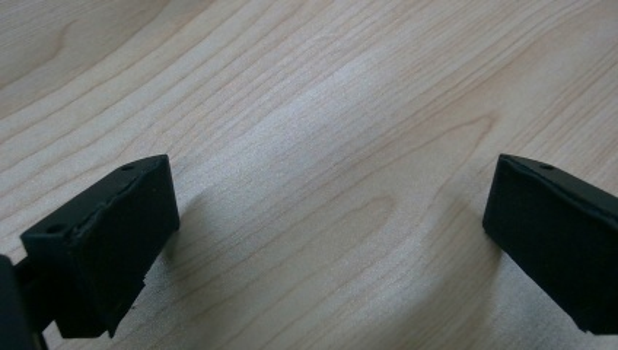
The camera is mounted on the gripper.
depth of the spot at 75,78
That's 4.5 in.
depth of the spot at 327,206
That's 3.9 in.
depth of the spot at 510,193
That's 3.0 in.
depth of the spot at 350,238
That's 3.7 in.
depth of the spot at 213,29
That's 4.9 in.
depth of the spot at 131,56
That's 4.7 in.
